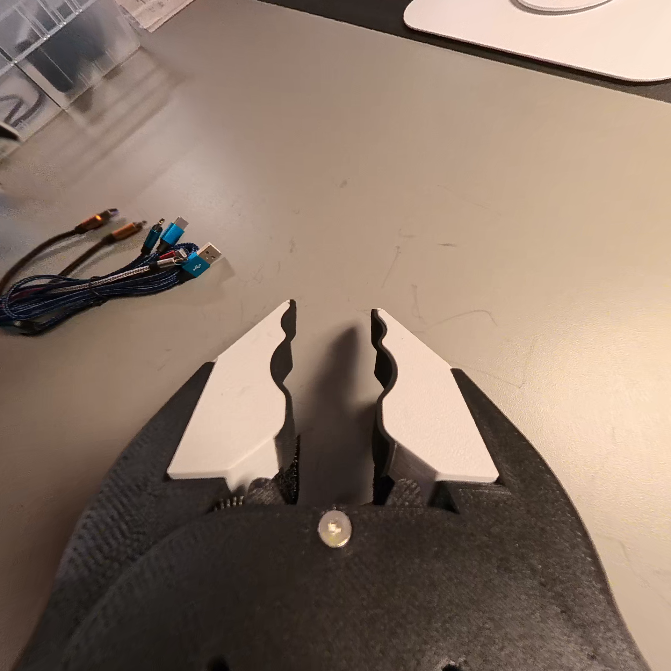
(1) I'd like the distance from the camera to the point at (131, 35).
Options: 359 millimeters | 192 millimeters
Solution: 359 millimeters
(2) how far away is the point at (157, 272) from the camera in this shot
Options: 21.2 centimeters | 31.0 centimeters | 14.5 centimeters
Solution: 21.2 centimeters
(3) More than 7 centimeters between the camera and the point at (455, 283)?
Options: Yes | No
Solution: Yes
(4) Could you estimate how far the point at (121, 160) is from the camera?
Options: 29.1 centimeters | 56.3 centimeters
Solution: 29.1 centimeters
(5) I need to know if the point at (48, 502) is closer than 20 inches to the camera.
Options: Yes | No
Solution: Yes
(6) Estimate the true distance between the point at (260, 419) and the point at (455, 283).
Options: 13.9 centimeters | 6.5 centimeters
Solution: 13.9 centimeters
